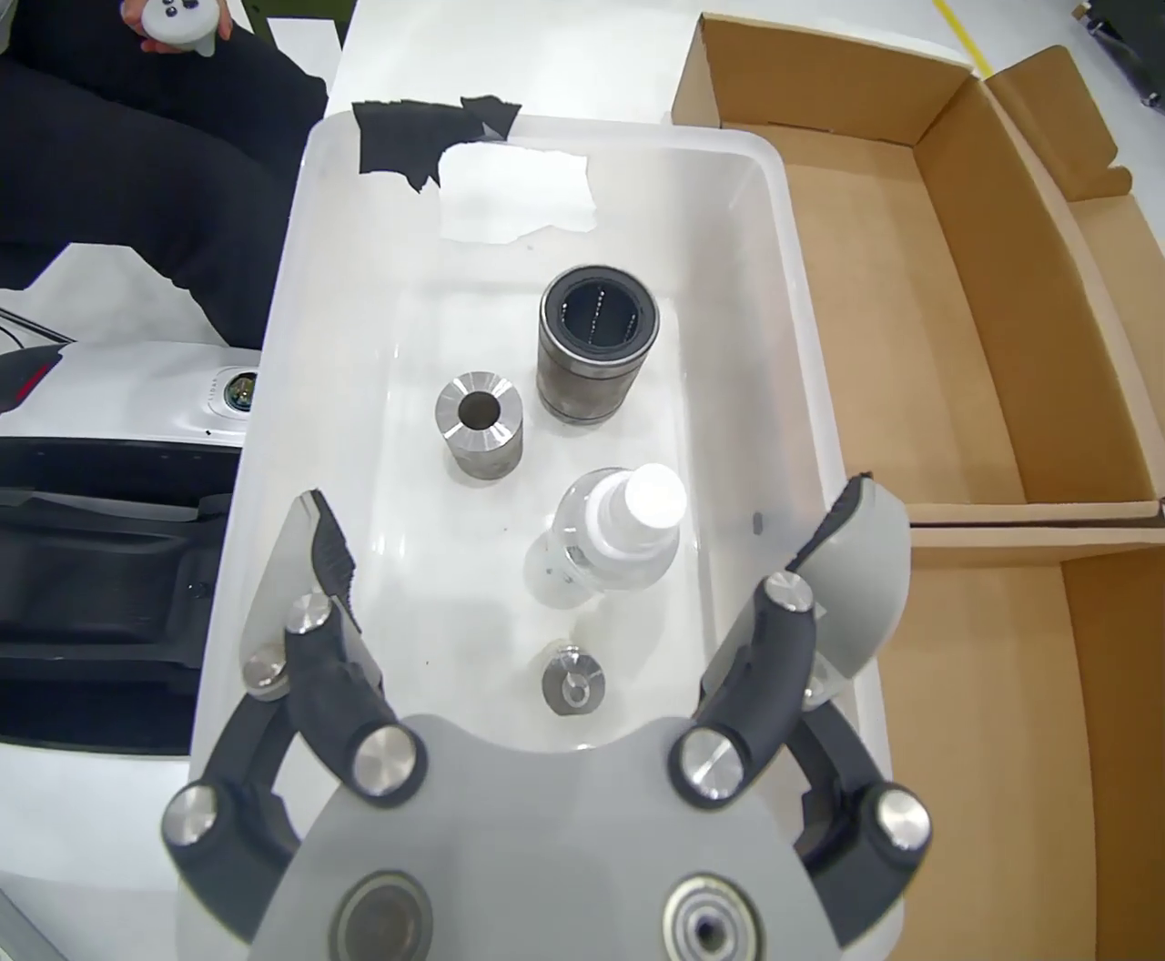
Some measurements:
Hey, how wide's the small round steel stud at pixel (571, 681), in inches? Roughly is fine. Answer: 1 in
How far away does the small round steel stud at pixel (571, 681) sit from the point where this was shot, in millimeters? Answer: 160 mm
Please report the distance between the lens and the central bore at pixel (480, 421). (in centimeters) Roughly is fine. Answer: 20 cm
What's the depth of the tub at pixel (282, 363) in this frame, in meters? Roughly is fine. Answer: 0.15 m
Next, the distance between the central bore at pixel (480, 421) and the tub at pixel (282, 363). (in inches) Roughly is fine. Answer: 3 in
